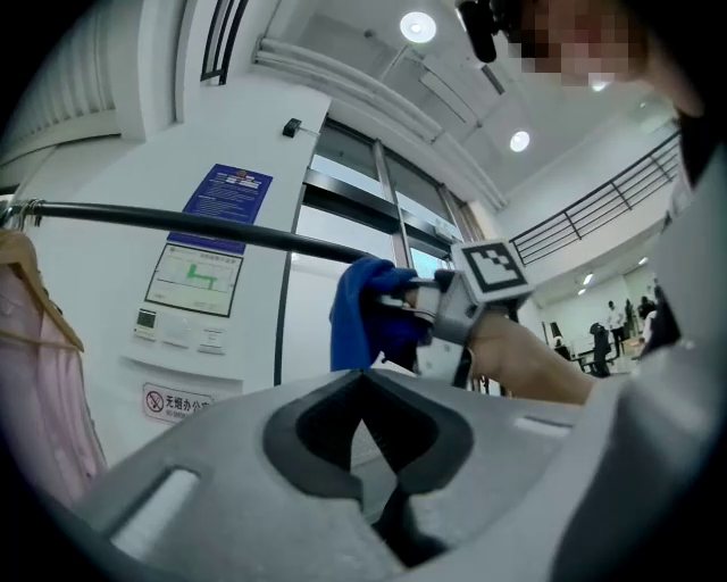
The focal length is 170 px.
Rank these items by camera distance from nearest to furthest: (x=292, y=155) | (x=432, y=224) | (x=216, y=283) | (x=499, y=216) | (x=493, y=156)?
(x=216, y=283)
(x=292, y=155)
(x=432, y=224)
(x=493, y=156)
(x=499, y=216)

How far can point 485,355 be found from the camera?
126 millimetres

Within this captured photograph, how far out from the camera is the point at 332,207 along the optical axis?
4.111 feet

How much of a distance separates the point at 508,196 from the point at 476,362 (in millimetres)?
5610

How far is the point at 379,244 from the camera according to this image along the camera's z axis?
1423mm

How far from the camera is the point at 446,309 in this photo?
0.431 feet

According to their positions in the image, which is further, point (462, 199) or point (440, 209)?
point (462, 199)

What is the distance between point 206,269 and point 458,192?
14.443 ft

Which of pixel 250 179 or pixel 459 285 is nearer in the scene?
pixel 459 285

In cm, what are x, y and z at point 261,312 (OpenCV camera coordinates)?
(-31.5, 7.3, 49.3)

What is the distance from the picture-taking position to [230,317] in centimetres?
43.4

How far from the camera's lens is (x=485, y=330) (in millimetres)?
129

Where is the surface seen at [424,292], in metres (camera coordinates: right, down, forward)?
(0.060, 0.004, 0.160)

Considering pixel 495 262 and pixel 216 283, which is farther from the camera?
pixel 216 283

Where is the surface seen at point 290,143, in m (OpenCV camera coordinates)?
(-0.438, -0.889, 0.815)

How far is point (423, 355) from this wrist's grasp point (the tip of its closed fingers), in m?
0.06

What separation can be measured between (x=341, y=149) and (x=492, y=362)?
8.534 ft

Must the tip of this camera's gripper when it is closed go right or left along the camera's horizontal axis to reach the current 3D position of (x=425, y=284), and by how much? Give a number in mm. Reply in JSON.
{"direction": "right", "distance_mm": 54}

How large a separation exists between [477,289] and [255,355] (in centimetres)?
55.4

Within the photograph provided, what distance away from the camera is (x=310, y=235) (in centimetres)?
109.8

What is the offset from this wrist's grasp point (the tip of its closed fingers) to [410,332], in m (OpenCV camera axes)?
(0.041, -0.010, 0.054)

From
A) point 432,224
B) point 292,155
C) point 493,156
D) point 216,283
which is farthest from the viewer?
point 493,156

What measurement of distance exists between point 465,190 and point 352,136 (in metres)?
2.68

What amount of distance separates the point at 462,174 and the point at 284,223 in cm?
403.4

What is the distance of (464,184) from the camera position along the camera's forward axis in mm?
3079

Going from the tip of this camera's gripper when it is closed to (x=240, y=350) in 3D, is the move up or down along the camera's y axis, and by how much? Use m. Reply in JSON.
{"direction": "down", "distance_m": 0.126}

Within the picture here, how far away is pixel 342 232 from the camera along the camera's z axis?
49.44 inches
